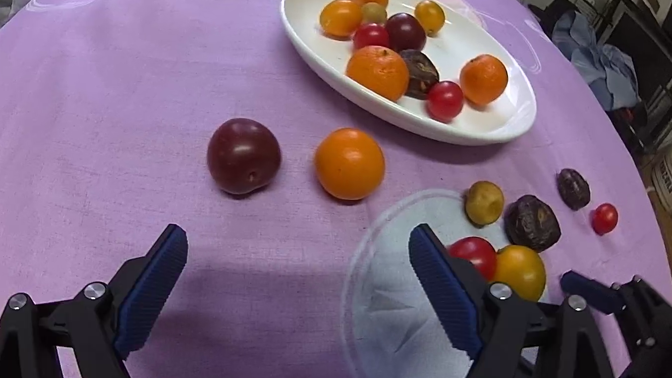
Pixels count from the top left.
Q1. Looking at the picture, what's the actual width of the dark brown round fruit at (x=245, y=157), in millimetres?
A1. 37 millimeters.

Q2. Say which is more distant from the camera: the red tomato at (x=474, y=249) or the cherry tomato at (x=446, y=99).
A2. The cherry tomato.

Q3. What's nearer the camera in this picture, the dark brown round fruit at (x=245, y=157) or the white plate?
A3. The dark brown round fruit.

